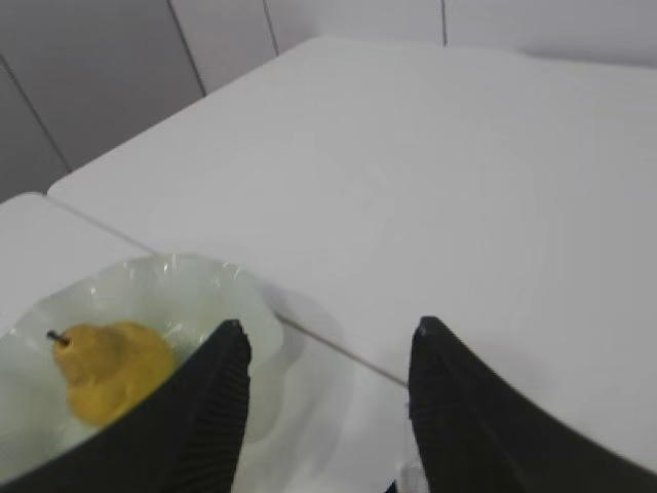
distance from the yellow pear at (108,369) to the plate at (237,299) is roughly 100 millimeters
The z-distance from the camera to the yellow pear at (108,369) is 327 millimeters.
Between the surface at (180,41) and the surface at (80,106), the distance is 322 millimeters.
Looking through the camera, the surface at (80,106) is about 1184 millimeters away.
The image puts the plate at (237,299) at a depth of 387 millimeters.
